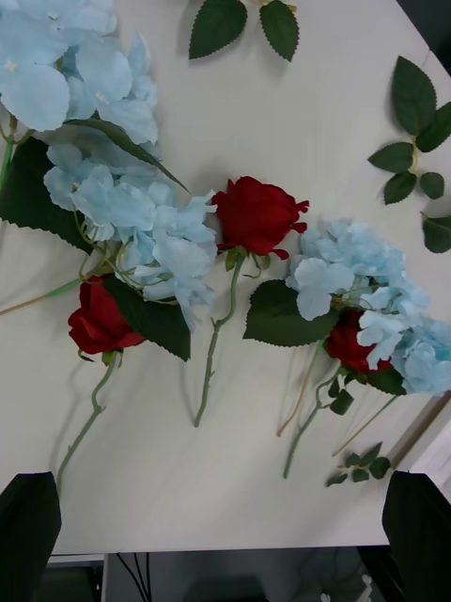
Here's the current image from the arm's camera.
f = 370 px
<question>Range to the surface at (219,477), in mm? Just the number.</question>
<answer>530</answer>
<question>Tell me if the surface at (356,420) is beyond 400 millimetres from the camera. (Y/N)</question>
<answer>Y</answer>
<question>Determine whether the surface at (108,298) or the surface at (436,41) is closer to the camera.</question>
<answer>surface at (108,298)</answer>
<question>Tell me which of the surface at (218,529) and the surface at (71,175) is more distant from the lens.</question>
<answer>surface at (218,529)</answer>
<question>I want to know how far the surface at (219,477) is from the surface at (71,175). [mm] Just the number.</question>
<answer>447</answer>
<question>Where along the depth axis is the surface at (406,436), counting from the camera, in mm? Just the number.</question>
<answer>689</answer>
